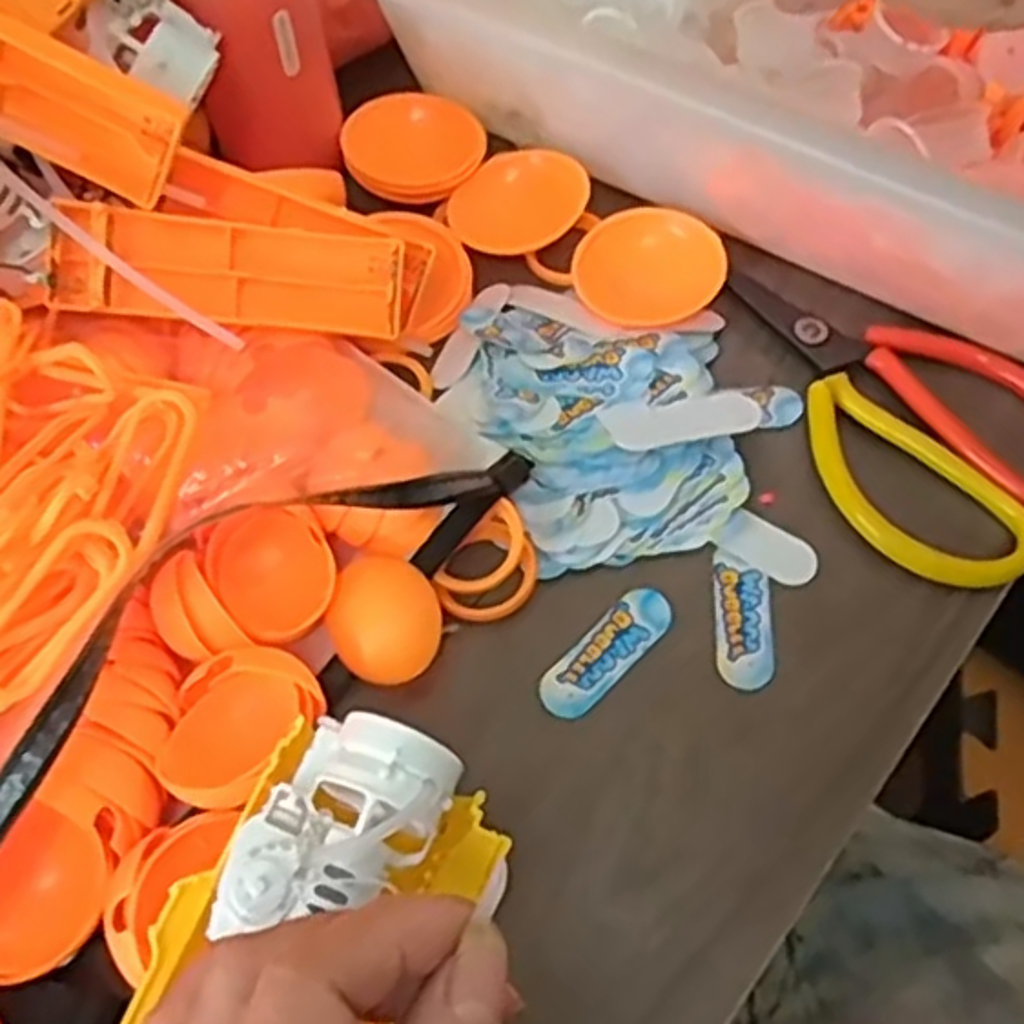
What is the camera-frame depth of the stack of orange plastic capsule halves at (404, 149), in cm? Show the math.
Edges: (339, 146), (487, 146)
Real size across the line of sight: about 5.9 cm
Size in the image = 487 - 339 = 148 px
Focal length: about 1070 px
Distance from the camera = focal length * real size / size in the image = 1070 * 5.9 / 148 = 42.7 cm
